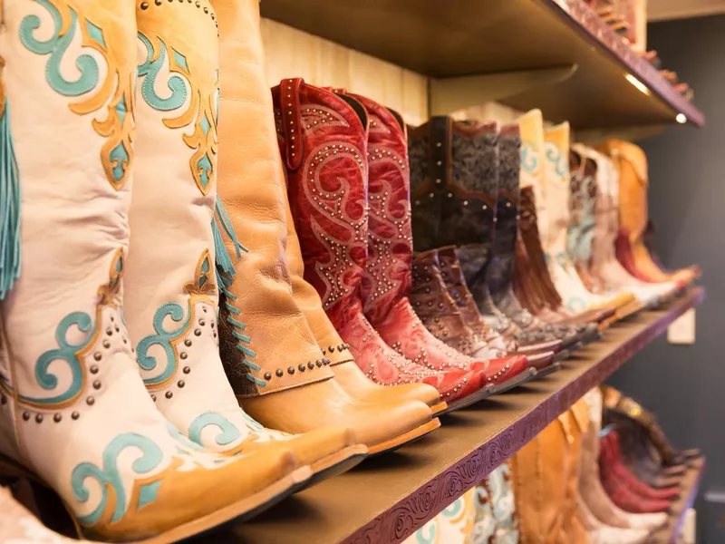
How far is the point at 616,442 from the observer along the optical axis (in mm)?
2547

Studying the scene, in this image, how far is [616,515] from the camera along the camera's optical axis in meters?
2.26

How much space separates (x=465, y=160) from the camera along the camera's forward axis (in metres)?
1.34

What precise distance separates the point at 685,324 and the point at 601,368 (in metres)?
2.27

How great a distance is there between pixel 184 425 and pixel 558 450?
127 cm

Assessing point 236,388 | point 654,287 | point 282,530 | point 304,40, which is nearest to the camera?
point 282,530

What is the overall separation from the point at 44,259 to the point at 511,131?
1.11 meters

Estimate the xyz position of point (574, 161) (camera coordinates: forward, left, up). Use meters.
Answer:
(2.09, -0.52, 0.27)

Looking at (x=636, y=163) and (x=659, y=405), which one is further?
(x=659, y=405)

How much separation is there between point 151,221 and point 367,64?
1058mm

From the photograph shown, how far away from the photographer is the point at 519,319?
5.00 ft

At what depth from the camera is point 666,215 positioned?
11.6ft

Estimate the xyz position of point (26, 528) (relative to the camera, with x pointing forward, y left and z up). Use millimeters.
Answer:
(497, 196, -150)

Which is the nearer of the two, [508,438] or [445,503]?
[445,503]

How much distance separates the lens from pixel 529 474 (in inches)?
67.1

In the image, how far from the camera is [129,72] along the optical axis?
572 mm

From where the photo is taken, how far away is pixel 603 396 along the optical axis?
2859 millimetres

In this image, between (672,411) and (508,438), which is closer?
(508,438)

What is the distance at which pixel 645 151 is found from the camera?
354 centimetres

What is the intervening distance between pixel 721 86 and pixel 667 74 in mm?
947

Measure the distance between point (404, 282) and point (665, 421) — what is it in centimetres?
282

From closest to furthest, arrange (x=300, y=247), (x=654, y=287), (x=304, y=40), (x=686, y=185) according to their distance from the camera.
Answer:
(x=300, y=247) < (x=304, y=40) < (x=654, y=287) < (x=686, y=185)

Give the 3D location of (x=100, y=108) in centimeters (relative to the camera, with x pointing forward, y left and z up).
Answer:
(54, 17, 10)
